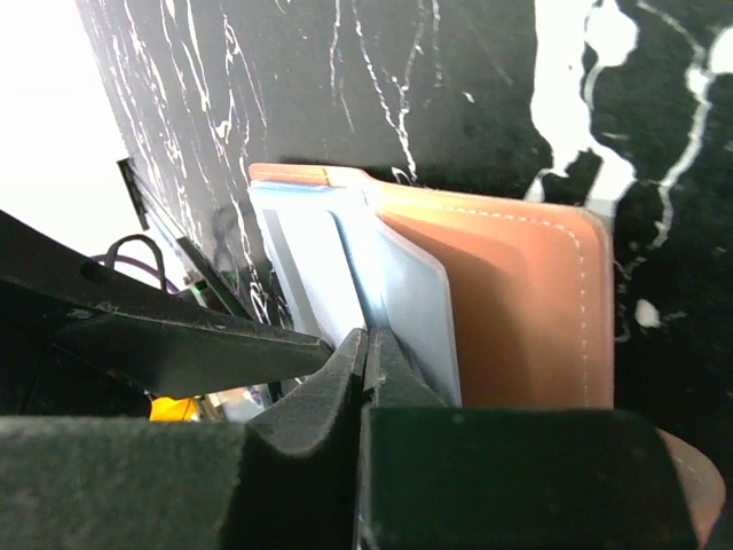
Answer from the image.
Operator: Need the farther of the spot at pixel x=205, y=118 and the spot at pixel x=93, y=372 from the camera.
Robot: the spot at pixel x=205, y=118
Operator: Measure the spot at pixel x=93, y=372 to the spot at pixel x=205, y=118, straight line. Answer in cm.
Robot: 13.7 cm
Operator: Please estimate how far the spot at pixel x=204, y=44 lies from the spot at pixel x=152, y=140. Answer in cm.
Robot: 22.0 cm
